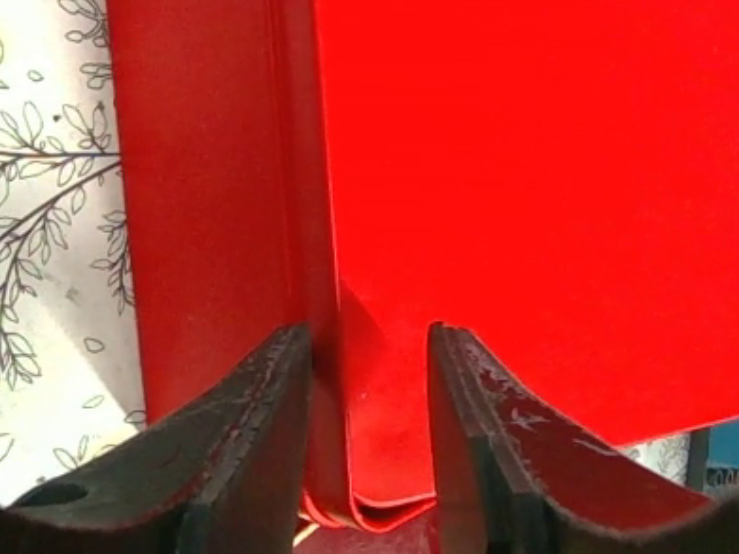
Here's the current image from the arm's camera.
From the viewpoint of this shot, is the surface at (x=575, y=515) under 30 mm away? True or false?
False.
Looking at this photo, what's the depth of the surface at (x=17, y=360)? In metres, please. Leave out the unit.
0.171
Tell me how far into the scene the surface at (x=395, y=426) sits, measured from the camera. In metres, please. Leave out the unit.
0.149
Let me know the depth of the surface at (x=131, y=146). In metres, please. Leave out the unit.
0.180
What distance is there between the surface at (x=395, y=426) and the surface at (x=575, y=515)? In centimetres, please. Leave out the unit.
8.5
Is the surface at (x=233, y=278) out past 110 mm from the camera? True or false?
True.
